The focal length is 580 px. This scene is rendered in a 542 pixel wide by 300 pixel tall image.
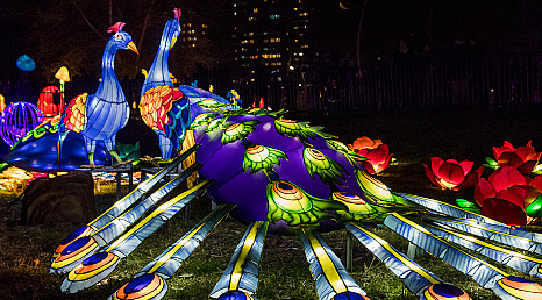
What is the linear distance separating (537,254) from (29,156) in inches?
288

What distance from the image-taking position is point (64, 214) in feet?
21.2

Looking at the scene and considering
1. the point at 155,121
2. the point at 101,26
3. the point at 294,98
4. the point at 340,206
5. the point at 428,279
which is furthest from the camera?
the point at 101,26

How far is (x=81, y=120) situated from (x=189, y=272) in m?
3.72

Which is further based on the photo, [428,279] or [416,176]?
[416,176]

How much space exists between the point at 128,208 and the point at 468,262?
252 centimetres

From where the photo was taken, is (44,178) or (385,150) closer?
(44,178)

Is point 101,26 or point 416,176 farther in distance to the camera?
point 101,26

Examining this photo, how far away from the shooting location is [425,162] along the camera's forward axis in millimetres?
10423

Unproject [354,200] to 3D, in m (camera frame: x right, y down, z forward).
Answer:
(0.54, 0.33, 3.74)

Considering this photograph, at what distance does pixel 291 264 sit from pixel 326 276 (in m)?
1.49

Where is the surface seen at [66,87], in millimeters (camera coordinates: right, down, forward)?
(-6335, -1927, 18050)

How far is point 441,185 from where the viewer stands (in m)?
6.83

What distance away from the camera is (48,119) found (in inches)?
352

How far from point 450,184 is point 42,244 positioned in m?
4.48

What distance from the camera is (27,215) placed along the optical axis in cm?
639

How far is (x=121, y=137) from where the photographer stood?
16018 mm

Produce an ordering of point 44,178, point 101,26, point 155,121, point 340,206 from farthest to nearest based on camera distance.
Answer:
1. point 101,26
2. point 44,178
3. point 155,121
4. point 340,206

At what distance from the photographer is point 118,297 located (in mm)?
3236

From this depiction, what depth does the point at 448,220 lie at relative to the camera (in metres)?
3.89

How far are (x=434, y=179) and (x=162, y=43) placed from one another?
11.5 feet

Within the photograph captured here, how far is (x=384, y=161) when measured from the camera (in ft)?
26.7

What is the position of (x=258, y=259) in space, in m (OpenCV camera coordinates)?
(-0.07, 0.65, 3.38)
